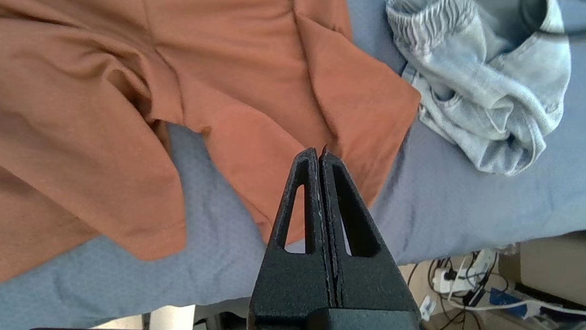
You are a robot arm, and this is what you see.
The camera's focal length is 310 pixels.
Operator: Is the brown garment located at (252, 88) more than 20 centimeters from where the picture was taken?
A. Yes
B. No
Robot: A.
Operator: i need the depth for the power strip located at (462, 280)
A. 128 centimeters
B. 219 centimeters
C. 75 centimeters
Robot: A.
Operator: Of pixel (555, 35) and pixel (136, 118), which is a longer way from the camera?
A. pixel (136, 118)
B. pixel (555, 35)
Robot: B.
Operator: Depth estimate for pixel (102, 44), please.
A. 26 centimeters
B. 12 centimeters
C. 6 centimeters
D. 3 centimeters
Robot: A.
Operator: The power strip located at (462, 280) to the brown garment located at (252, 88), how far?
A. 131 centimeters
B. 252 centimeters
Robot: A.
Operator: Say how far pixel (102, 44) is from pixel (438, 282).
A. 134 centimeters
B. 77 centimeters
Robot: A.
